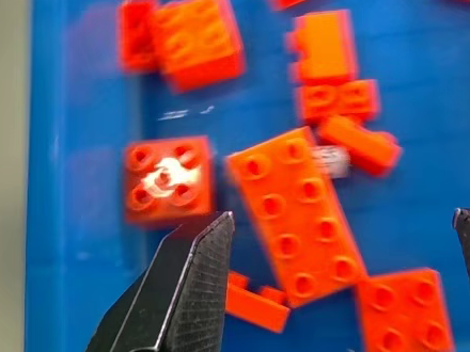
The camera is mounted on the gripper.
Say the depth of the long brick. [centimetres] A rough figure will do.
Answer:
about 15 cm
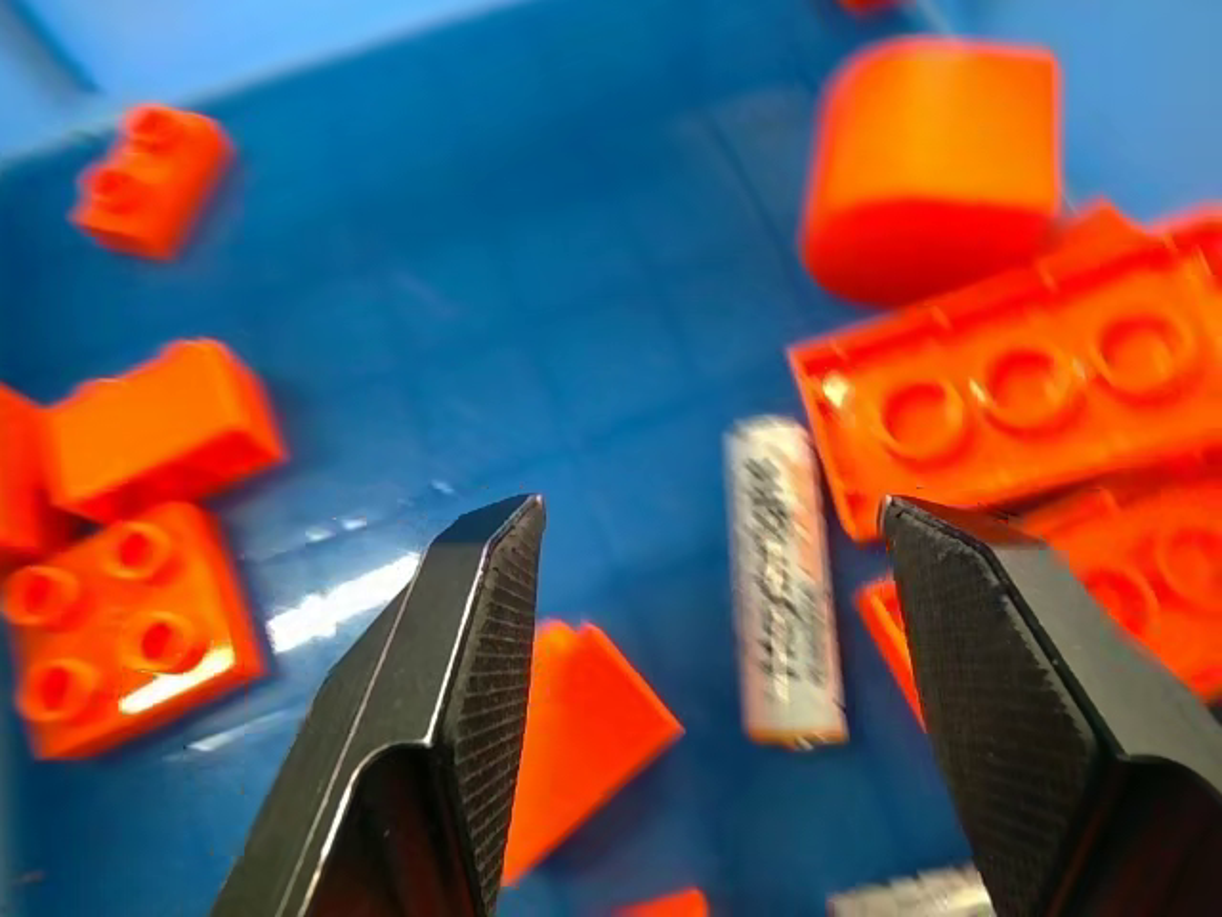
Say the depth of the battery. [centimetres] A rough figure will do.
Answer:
about 12 cm
